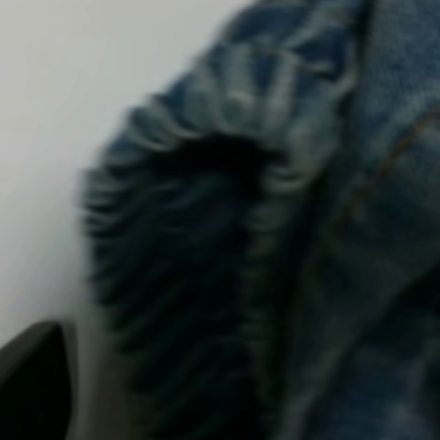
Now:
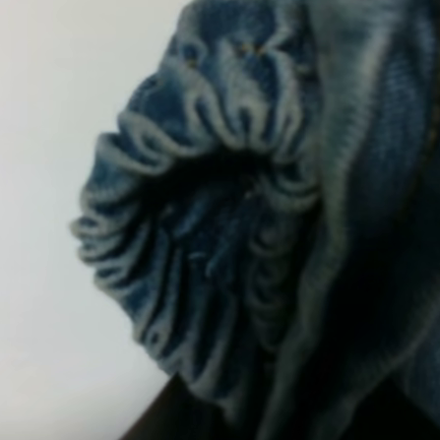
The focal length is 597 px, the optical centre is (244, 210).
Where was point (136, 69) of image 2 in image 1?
[74, 93]
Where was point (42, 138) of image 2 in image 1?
out of view
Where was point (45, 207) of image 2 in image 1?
out of view
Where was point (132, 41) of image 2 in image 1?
[71, 59]
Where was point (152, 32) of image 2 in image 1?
[95, 50]
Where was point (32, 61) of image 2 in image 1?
out of view
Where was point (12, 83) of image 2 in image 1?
out of view
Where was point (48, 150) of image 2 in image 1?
out of view
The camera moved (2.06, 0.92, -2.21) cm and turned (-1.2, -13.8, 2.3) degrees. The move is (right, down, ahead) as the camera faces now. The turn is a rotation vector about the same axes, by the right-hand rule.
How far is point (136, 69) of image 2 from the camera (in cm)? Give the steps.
Same point in image 1: (74, 93)
Lens distortion: small
Without the rotation = (74, 93) rotated by (1.2, 13.8, -2.3) degrees = (217, 89)
Shift in x = 217 - 136 = 81 px
Pixels from centre = 217 - 244 = -27 px
Depth = (focal length × move right - pixels from centre × move ahead) / shift = (597 × 2.06 - (-27) × (-2.21)) / 81 = (1229.82 - 59.67) / 81 = 1170.15 / 81 = 14.4 cm
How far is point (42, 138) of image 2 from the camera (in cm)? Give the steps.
Same point in image 1: out of view, so can't triangulate
Depth ≈ 13.7 cm
